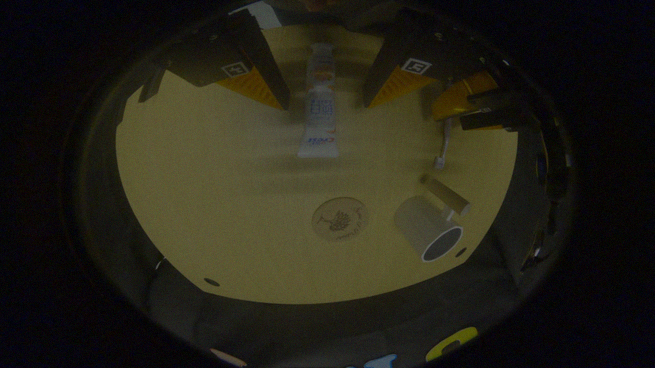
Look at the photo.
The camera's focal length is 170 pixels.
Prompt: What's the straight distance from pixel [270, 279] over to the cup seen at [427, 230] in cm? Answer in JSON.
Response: {"result_cm": 36}

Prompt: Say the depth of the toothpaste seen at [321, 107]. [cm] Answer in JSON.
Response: {"result_cm": 16}

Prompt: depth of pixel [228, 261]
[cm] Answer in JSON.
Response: {"result_cm": 27}

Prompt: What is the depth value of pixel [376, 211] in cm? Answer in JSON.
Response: {"result_cm": 26}

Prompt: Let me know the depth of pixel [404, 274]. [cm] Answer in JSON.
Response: {"result_cm": 39}

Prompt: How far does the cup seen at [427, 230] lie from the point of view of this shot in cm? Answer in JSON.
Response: {"result_cm": 18}

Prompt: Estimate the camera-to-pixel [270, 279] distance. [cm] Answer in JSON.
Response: {"result_cm": 31}

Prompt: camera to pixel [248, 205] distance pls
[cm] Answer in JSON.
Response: {"result_cm": 22}

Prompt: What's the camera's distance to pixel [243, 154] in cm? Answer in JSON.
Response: {"result_cm": 19}

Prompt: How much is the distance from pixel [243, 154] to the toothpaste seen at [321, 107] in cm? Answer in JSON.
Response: {"result_cm": 12}

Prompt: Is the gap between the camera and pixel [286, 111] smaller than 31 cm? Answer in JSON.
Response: {"result": true}

